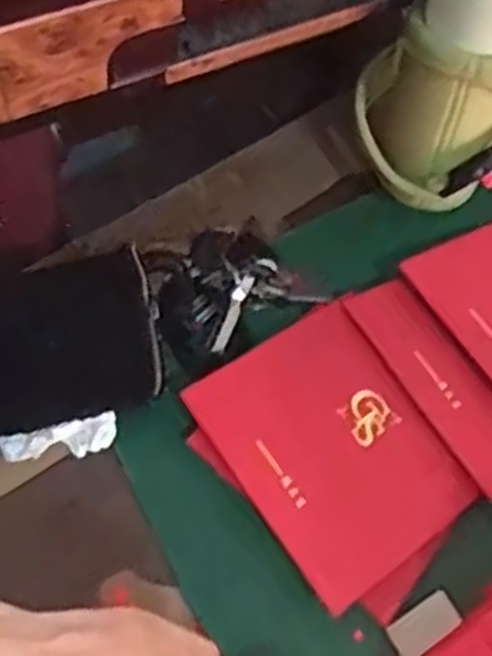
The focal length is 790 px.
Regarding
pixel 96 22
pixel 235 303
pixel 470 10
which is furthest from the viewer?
pixel 235 303

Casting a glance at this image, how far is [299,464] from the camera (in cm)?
48.6

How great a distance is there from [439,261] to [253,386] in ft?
0.500

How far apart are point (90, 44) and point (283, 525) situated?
28.4 cm

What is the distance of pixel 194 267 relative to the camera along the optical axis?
0.546 meters

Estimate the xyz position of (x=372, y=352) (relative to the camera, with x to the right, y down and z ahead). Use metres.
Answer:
(0.078, 0.012, 0.517)

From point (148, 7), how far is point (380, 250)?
257 mm

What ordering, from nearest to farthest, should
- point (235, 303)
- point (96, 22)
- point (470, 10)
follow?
point (96, 22) < point (470, 10) < point (235, 303)

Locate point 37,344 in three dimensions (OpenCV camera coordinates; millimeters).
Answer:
(-133, 9, 505)

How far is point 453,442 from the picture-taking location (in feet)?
1.637

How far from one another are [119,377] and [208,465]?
0.073 meters

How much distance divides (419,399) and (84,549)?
0.707 feet

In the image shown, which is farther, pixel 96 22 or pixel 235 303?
pixel 235 303

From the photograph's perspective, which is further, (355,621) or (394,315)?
(394,315)

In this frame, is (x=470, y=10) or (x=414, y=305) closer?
(x=470, y=10)

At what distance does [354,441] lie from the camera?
495mm

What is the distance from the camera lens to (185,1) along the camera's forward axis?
400 mm

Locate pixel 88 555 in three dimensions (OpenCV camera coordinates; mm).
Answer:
(-90, 124, 474)

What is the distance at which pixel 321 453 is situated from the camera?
1.611 feet

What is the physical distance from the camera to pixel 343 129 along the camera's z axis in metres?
0.605

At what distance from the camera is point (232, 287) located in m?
0.523

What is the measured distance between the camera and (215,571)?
1.579 ft

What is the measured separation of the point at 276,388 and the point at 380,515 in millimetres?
90
